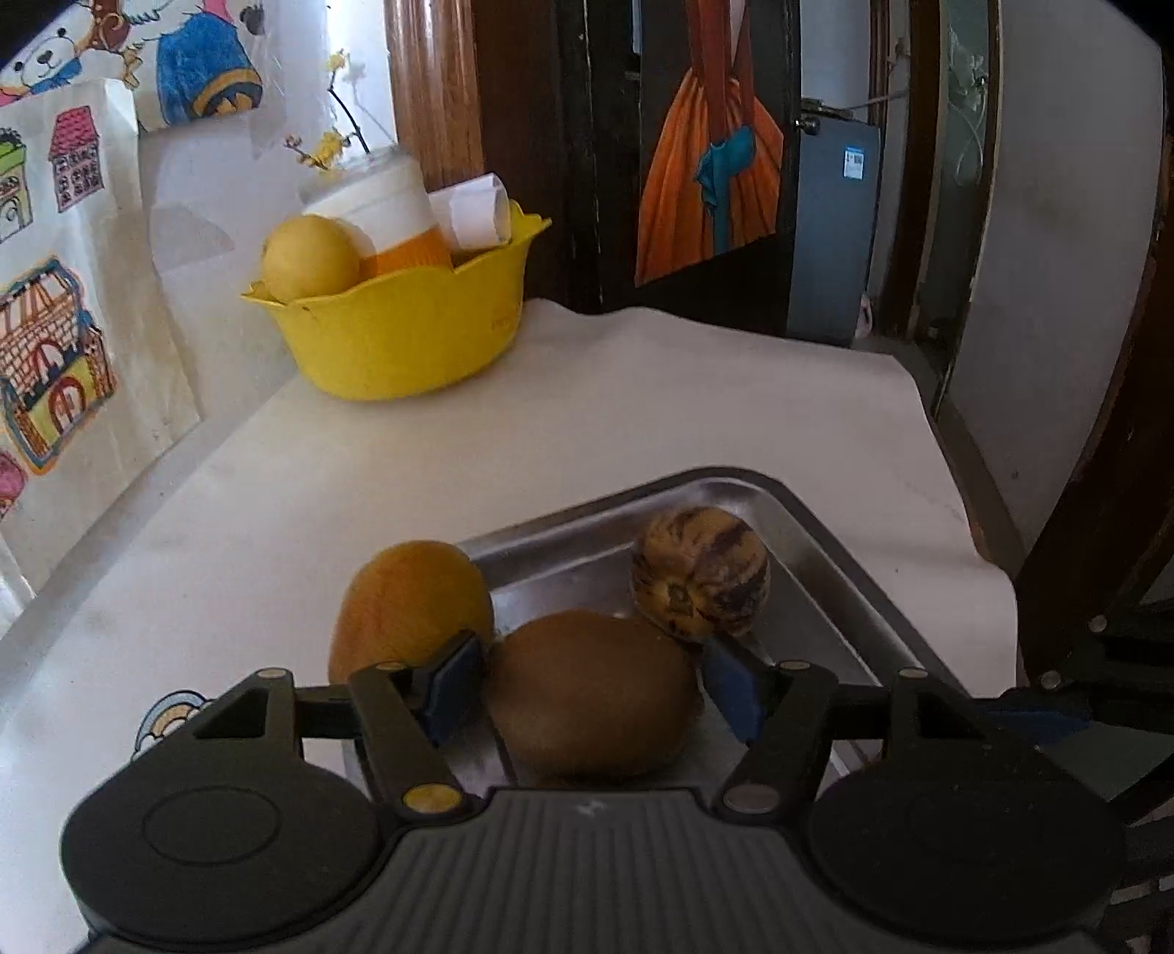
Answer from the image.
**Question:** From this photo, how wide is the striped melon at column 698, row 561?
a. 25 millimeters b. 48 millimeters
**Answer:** b

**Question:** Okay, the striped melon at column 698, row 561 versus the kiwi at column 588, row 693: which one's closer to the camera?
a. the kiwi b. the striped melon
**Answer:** a

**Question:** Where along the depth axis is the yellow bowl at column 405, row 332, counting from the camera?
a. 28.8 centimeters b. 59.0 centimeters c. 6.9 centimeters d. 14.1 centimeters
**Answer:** a

